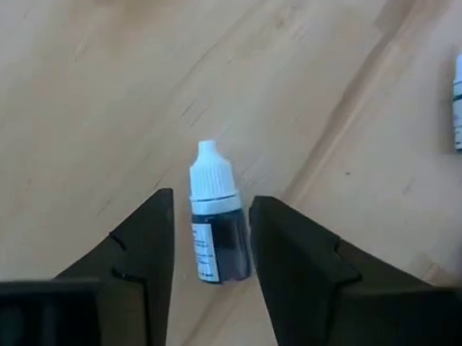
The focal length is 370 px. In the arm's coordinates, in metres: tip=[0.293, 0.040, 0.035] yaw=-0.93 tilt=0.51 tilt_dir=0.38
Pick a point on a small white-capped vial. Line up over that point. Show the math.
Small white-capped vial: at (217, 224)
Going straight down, the gripper lands at: (205, 206)
Offset right in the picture: about 0.004 m
Offset up in the picture: about -0.005 m
Picture right, in the arm's axes = (cos(yaw), sin(yaw)) = (cos(-0.93), sin(-0.93)) = (0.598, -0.802)
Picture up, in the arm's axes = (-sin(yaw), cos(yaw)) = (0.802, 0.598)
Move = offset right * picture right + offset up * picture up = 0.004 * (0.598, -0.802) + (-0.005) * (0.802, 0.598) = (-0.002, -0.006) m
Goal = tip + move = (0.293, 0.040) + (-0.002, -0.006) = (0.291, 0.034) m
Distance to move = sqrt((-0.002)^2 + (-0.006)^2) = 0.006 m
Lined up before the move (within 0.02 m)? 0.006 < 0.02, so yes
